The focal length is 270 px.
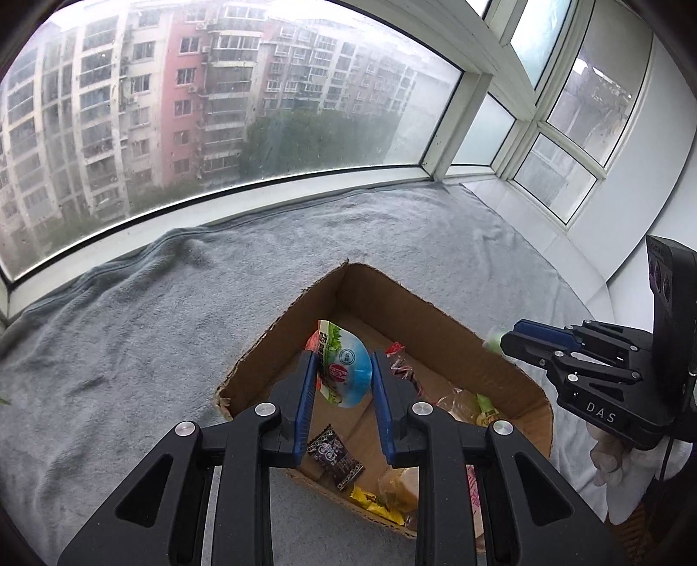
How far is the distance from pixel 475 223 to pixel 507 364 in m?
0.417

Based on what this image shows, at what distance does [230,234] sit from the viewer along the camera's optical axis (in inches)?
11.95

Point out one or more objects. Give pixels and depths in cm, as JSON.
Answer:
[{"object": "black wrapper", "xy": [333, 452], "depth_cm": 17.0}]

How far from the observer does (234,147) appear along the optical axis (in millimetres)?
285

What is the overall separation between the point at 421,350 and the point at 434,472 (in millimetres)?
211

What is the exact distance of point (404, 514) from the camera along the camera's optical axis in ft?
0.469

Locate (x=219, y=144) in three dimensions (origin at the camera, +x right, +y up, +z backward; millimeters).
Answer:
(-150, 177, -266)

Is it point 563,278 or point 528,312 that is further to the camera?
point 563,278

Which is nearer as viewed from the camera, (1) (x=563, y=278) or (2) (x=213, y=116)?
(2) (x=213, y=116)

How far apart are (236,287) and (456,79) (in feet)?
2.044

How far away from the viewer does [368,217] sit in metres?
0.412

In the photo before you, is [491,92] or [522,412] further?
[491,92]

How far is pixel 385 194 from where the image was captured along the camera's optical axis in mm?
484

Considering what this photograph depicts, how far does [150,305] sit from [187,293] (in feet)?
0.139

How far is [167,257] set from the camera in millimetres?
243

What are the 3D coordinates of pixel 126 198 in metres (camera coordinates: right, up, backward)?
(-0.249, 0.105, -0.220)

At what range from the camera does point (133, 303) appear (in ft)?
0.683

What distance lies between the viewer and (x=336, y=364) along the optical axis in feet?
0.366
